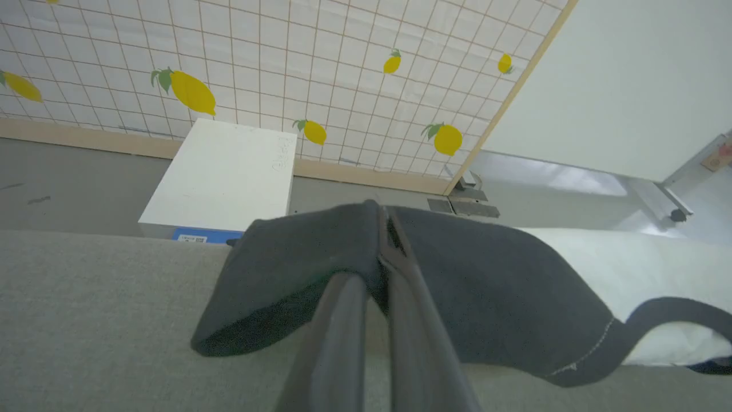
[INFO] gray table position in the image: x=86, y=320
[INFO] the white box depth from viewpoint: 54 centimetres
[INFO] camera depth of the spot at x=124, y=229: 56 centimetres
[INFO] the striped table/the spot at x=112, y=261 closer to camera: not in frame
